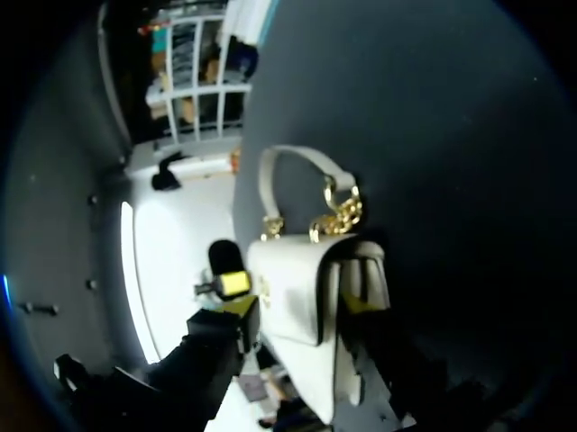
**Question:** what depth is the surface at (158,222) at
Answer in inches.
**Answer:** 95.7

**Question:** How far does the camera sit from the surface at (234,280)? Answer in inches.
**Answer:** 9.2

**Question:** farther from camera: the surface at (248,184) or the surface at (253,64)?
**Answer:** surface at (253,64)

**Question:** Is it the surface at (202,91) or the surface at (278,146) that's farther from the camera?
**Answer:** surface at (202,91)

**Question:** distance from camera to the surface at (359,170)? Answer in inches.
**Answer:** 4.4

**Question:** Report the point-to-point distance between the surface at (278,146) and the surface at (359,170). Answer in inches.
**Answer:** 5.4

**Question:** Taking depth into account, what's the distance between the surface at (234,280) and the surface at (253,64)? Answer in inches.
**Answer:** 118.7

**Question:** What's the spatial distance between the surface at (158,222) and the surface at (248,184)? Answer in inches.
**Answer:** 113.4

